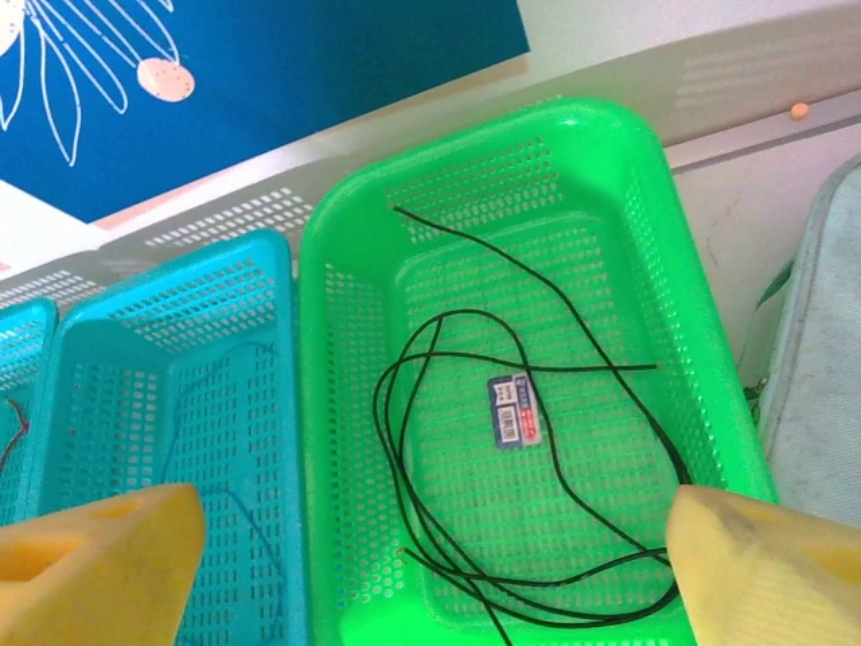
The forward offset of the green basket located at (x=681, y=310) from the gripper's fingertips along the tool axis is 0.199 m.
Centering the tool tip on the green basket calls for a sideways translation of 0.139 m to the right.
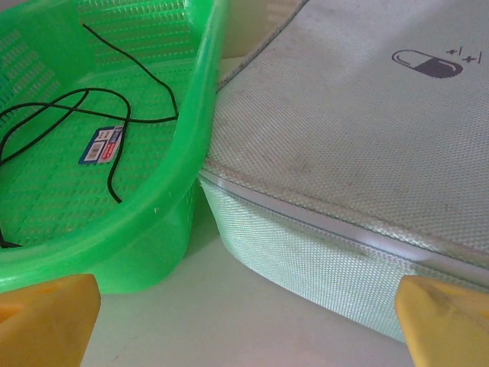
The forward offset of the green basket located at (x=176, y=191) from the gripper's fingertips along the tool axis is 0.029 m.
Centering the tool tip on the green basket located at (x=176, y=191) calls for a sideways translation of 0.026 m to the left.
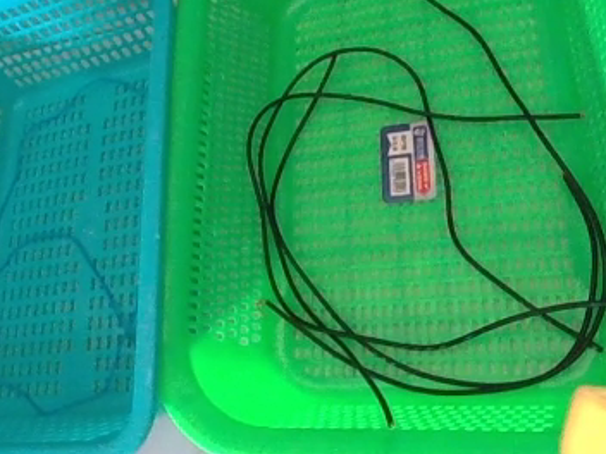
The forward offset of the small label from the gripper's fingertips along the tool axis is 0.335 m.
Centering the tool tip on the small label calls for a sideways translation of 0.096 m to the right.
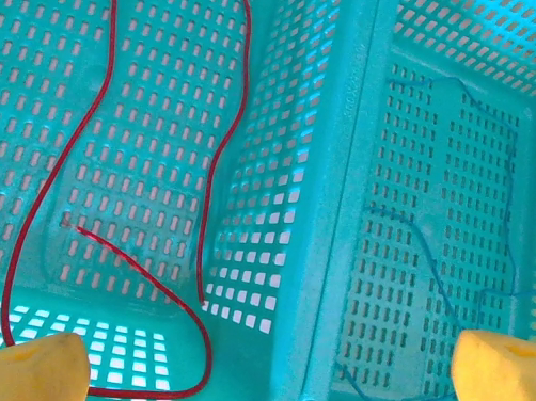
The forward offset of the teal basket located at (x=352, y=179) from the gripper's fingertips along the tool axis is 0.114 m.
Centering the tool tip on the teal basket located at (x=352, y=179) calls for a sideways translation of 0.040 m to the right.
